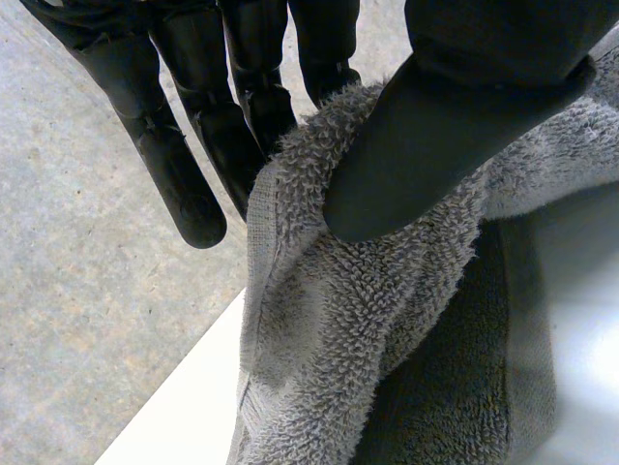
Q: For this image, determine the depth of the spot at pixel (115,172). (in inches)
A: Its depth is about 25.3 inches.
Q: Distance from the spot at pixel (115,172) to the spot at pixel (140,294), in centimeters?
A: 21.1 centimeters or so.
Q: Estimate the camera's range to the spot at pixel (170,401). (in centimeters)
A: Estimated at 57.5 centimeters.
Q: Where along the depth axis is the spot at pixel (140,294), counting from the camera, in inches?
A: It's 25.4 inches away.
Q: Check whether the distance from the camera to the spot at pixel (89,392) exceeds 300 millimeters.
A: Yep.
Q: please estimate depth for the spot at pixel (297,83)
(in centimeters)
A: It's roughly 79.0 centimeters from the lens.
